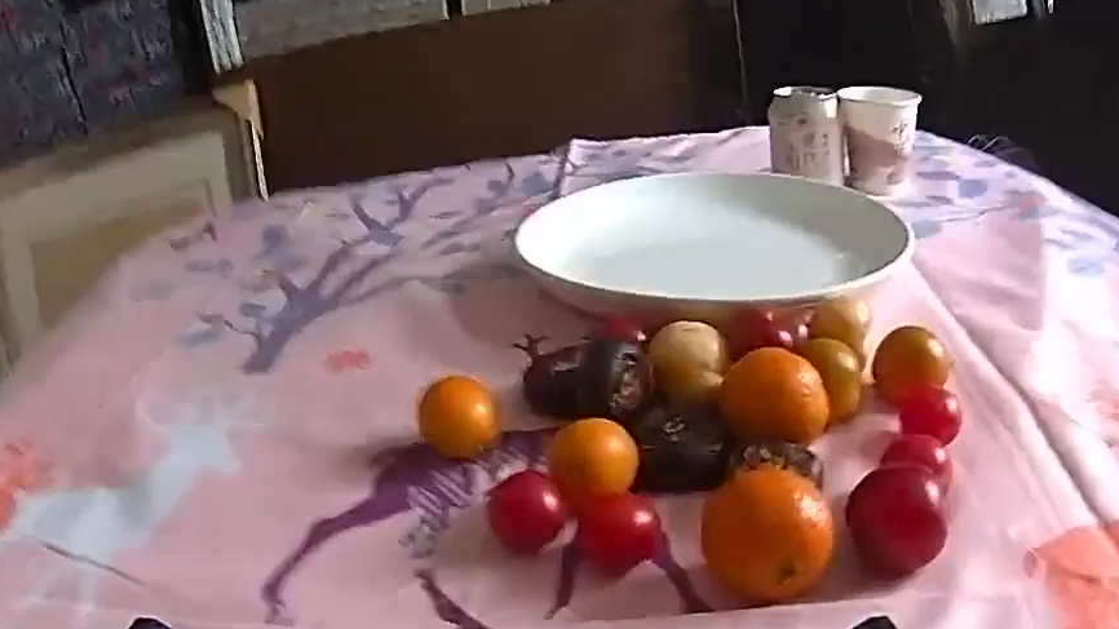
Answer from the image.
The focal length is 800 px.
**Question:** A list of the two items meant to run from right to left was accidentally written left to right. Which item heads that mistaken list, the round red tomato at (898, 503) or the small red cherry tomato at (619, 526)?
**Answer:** the small red cherry tomato

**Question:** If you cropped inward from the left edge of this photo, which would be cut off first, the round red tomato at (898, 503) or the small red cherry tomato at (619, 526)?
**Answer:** the small red cherry tomato

